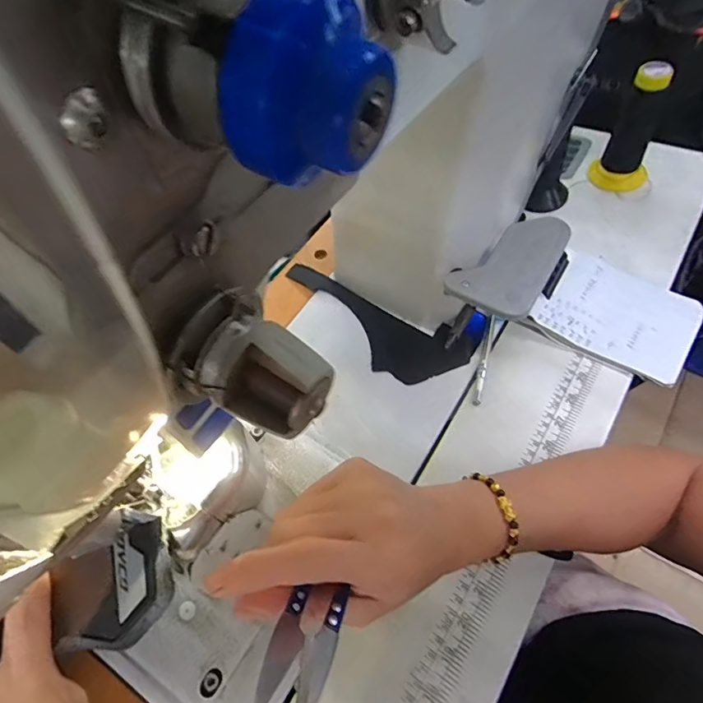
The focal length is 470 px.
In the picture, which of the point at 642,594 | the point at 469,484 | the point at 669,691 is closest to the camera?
the point at 469,484

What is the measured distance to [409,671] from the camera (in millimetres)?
332

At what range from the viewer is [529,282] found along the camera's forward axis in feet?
1.240

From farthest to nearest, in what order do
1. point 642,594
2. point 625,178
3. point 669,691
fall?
1. point 625,178
2. point 642,594
3. point 669,691

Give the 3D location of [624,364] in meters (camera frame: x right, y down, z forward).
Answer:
(0.252, 0.012, 0.437)

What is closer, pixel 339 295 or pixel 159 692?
pixel 159 692

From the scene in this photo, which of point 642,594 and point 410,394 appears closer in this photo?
point 410,394

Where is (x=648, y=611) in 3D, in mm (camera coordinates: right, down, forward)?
(322, 281, 513)

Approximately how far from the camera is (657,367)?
42.9 centimetres

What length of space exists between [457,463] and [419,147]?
250 millimetres

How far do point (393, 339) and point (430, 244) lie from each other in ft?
0.382

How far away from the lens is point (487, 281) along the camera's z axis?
0.384 meters

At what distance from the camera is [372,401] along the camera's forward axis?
0.442m

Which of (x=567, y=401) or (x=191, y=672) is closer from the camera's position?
(x=191, y=672)

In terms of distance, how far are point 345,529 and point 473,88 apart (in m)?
0.232

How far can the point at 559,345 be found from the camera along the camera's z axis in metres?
0.462

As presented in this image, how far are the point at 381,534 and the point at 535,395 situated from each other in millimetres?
280

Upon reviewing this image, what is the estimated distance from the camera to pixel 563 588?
0.509 metres

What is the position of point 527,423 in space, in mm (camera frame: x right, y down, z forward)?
(157, 64, 422)

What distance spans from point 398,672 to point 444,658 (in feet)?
0.111

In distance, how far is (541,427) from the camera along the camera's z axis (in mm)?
418

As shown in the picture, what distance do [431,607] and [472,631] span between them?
32 millimetres

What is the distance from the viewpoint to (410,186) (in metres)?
0.328
